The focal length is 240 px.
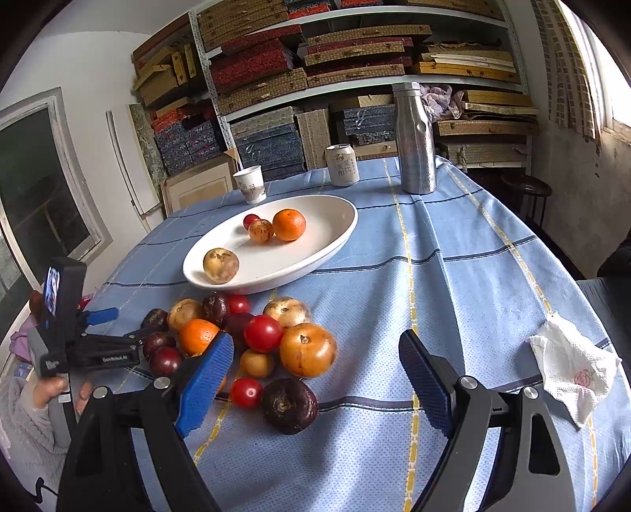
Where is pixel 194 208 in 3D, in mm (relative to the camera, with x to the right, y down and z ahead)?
(-399, -196, 700)

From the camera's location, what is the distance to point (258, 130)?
124.3 cm

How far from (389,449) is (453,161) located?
139.4 centimetres

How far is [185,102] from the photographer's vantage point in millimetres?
1230

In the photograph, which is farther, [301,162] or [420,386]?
[301,162]

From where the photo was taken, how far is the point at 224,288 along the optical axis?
23.2cm

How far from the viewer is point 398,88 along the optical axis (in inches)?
12.06

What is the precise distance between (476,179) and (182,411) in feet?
5.14

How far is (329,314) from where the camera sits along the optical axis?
23.3 centimetres

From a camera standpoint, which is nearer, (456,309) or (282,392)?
(282,392)

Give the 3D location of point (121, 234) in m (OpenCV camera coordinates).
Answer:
(-1.227, -0.212, 1.150)

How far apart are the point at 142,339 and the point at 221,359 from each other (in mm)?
193

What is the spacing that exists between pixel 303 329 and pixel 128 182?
168.7 centimetres

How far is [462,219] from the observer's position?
0.31m

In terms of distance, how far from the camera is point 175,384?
70 mm

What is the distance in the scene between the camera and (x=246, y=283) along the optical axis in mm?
227

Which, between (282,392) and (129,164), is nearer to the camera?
(282,392)
